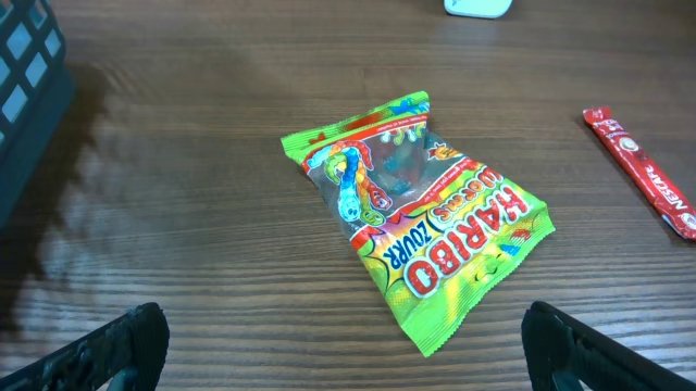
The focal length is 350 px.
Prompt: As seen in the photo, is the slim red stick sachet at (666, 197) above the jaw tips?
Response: yes

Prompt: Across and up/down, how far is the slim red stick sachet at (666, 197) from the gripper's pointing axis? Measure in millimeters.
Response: 278 millimeters to the right, 63 millimeters down

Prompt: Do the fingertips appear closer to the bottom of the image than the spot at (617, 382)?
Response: no

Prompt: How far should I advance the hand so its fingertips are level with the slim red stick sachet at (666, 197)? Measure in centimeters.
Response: 20.3 centimeters

